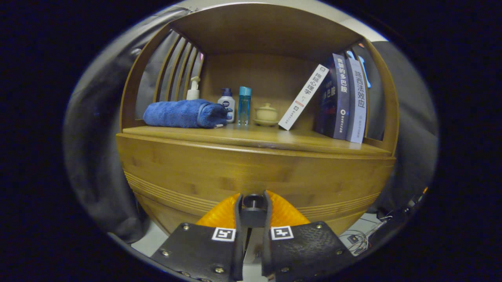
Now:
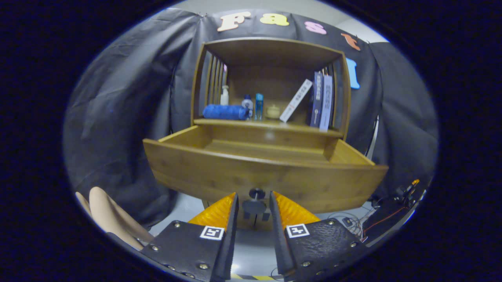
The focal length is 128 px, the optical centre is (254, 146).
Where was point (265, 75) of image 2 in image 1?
[255, 63]
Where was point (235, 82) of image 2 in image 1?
[213, 75]
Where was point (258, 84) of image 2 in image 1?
[245, 77]
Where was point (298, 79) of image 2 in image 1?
[303, 70]
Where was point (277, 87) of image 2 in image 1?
[271, 80]
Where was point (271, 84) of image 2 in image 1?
[264, 75]
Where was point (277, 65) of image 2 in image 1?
[272, 52]
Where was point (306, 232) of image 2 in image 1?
on the gripper
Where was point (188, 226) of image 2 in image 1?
on the gripper
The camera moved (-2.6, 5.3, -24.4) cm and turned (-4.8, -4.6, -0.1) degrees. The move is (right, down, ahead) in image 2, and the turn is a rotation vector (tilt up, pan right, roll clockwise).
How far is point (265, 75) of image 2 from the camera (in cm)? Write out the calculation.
Match in image 1: (255, 63)
Lens distortion: too large to triangulate
Estimated depth ≈ 62.2 cm
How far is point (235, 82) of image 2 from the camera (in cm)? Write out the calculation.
Match in image 1: (213, 75)
Lens distortion: too large to triangulate
Estimated depth ≈ 65.6 cm
